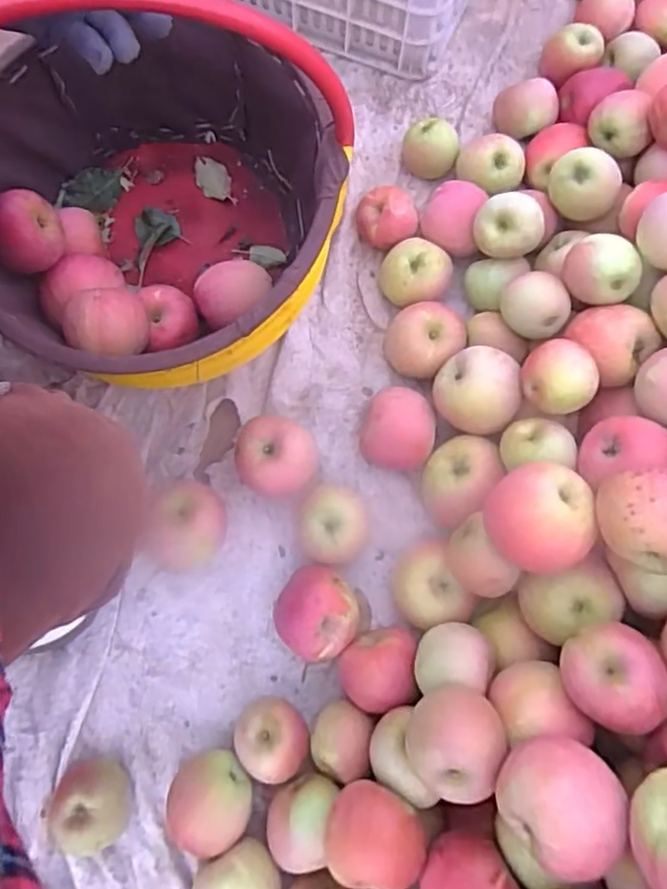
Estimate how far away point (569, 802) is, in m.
0.403
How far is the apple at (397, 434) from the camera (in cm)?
65.9
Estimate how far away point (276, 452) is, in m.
0.624
